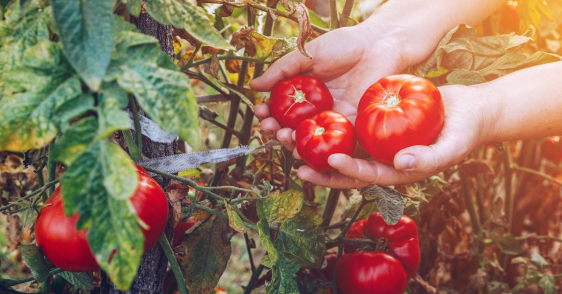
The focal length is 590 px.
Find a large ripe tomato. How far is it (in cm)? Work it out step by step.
Pixel: (76, 241)
Edges: (38, 244), (167, 203)
Span in pixels = sqrt((167 - 38)**2 + (244 - 203)**2) = 135 px
Real span ~ 10.6 cm
Distance from the camera = focal length * real span / span in pixels = 590 * 10.6 / 135 = 46.3 cm
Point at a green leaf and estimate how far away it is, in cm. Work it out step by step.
Pixel: (106, 207)
Edges: (89, 123), (126, 288)
Span in pixels = sqrt((126 - 89)**2 + (288 - 123)**2) = 169 px
Real span ~ 10.7 cm
Distance from the camera = focal length * real span / span in pixels = 590 * 10.7 / 169 = 37.4 cm
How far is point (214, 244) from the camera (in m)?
0.60
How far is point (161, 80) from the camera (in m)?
0.39
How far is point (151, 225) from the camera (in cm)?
45.9
